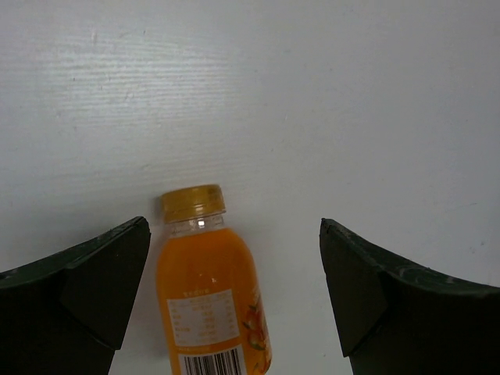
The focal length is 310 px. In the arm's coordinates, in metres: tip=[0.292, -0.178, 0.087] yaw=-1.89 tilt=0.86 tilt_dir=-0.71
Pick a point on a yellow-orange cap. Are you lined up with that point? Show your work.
Yellow-orange cap: at (188, 203)
Where the gripper would land, going straight down: (210, 212)
Offset right in the image: about -0.012 m
Offset up in the image: about 0.005 m
Image right, in the arm's axes = (cos(yaw), sin(yaw)) = (cos(-1.89), sin(-1.89)) = (-0.314, -0.949)
Image up, in the arm's axes = (-sin(yaw), cos(yaw)) = (0.949, -0.314)
Move = offset right * image right + offset up * image up = -0.012 * (-0.314, -0.949) + 0.005 * (0.949, -0.314) = (0.009, 0.010) m
New position = tip + move = (0.292, -0.178) + (0.009, 0.010) = (0.301, -0.168) m
Distance to move = sqrt(0.009^2 + 0.010^2) = 0.013 m
Lined up (within 0.02 m)? 0.013 < 0.02, so yes
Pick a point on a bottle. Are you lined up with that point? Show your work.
Bottle: at (207, 285)
Where the gripper would land, going straight down: (210, 212)
Offset right in the image: about -0.008 m
Offset up in the image: about -0.036 m
Image right, in the arm's axes = (cos(yaw), sin(yaw)) = (cos(-1.89), sin(-1.89)) = (-0.314, -0.949)
Image up, in the arm's axes = (-sin(yaw), cos(yaw)) = (0.949, -0.314)
Move = offset right * image right + offset up * image up = -0.008 * (-0.314, -0.949) + (-0.036) * (0.949, -0.314) = (-0.032, 0.019) m
New position = tip + move = (0.292, -0.178) + (-0.032, 0.019) = (0.260, -0.159) m
Distance to move = sqrt((-0.032)^2 + 0.019^2) = 0.037 m
Lined up (within 0.02 m)? 0.037 >= 0.02, so no
